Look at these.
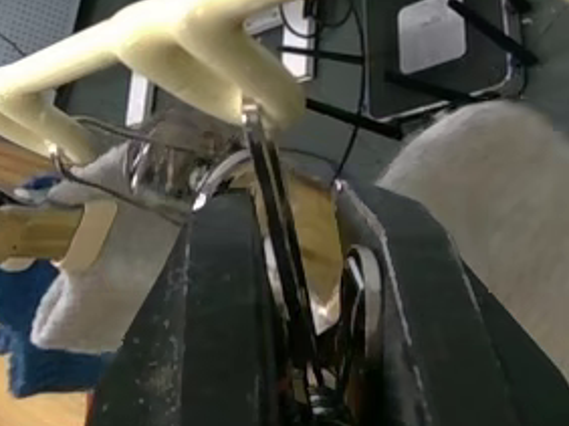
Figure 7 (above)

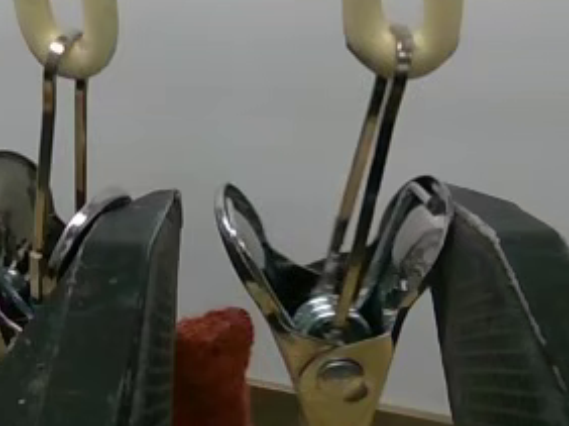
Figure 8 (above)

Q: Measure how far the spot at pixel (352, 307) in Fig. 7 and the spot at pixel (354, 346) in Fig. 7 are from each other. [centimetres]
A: 0.4 cm
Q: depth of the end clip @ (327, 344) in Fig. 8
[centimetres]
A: 10.5 cm
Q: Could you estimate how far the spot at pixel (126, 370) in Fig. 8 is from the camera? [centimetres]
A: 6.6 cm
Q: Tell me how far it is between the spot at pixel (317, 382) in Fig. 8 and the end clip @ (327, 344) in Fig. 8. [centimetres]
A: 1.0 cm
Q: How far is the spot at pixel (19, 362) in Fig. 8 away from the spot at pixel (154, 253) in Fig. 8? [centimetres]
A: 1.9 cm
